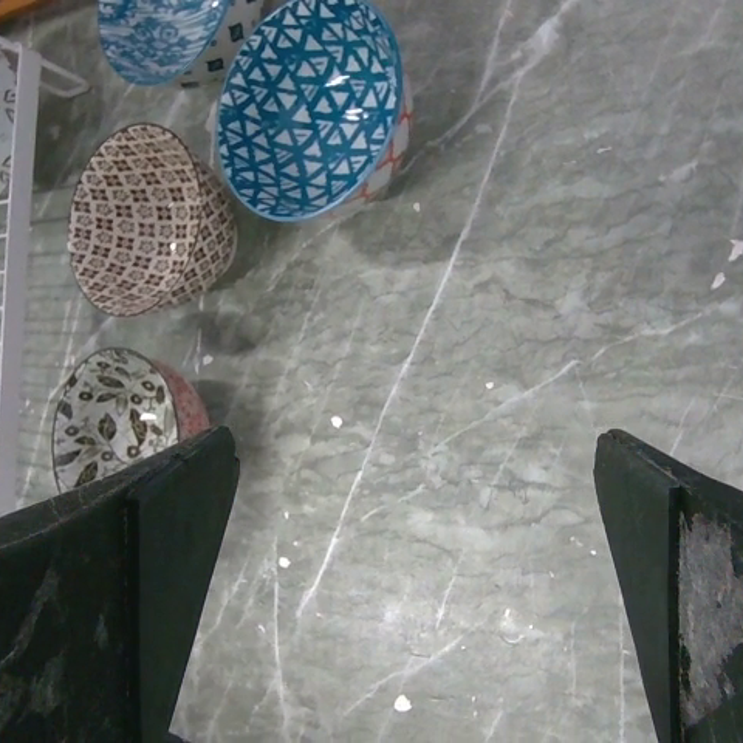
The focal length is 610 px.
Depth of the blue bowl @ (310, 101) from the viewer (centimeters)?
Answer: 35.2 centimeters.
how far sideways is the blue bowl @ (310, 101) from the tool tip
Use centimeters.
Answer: 7.2 centimeters to the left.
